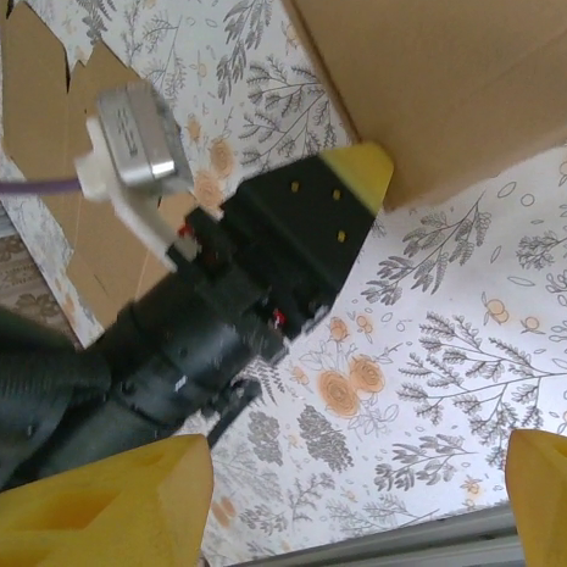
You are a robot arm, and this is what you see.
> By how much, and which way, is the cardboard @ (467, 78) off to the side of the gripper?
a. left by 5.5 centimeters b. right by 5.5 centimeters
b. right by 5.5 centimeters
> In the direction the fingers point, how far is the cardboard @ (467, 78) ahead of the jaws?
a. 28.4 centimeters b. 17.4 centimeters
b. 17.4 centimeters
> vertical gripper-frame offset to the cardboard @ (467, 78)?
a. up by 6.1 centimeters b. down by 6.1 centimeters
a. up by 6.1 centimeters
